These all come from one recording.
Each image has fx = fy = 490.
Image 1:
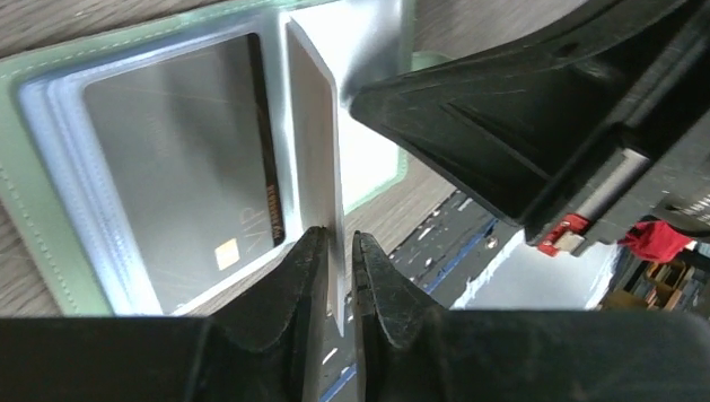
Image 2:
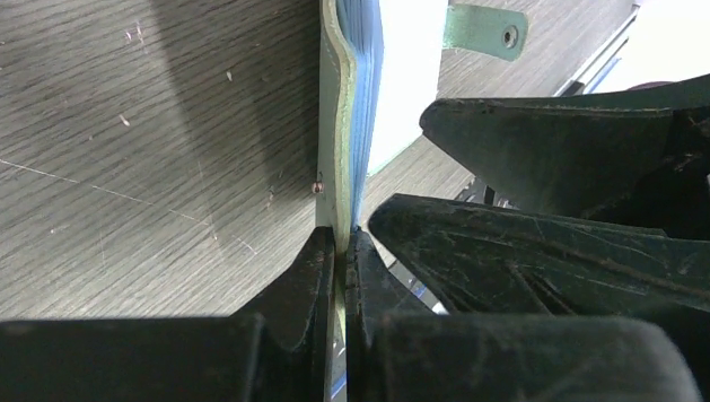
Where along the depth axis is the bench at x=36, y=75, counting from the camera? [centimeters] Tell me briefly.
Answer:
Depth: 10.3 cm.
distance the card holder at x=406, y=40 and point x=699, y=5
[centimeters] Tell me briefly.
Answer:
They're about 55.3 cm apart.
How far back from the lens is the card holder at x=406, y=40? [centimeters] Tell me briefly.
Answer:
It's roughly 20.4 cm from the lens.
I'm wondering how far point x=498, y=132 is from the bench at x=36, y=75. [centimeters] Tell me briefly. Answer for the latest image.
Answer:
Roughly 13.1 cm in a straight line.
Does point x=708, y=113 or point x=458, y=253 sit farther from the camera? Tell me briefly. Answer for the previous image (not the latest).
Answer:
Point x=458, y=253, I'd say.
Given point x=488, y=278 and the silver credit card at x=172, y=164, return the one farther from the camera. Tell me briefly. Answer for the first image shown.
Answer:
point x=488, y=278
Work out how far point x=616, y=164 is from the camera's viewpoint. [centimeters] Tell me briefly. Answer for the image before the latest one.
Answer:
I'd say 15.4 cm.
